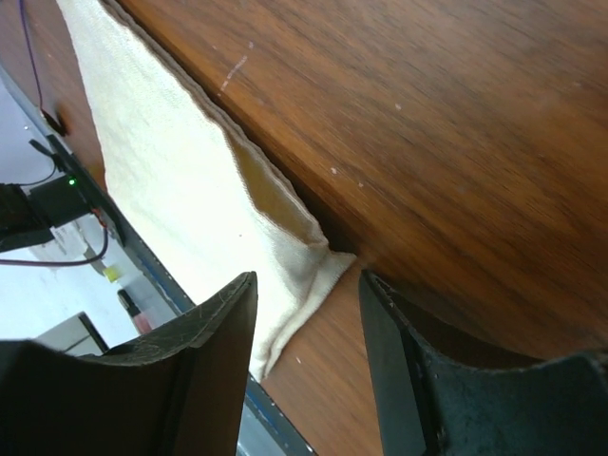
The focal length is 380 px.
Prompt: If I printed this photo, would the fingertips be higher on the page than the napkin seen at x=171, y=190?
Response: No.

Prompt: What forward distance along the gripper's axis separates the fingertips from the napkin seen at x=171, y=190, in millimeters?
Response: About 108 millimeters, forward only.

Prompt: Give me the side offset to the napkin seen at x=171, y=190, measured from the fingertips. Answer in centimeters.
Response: Around 9.6 centimeters to the left.

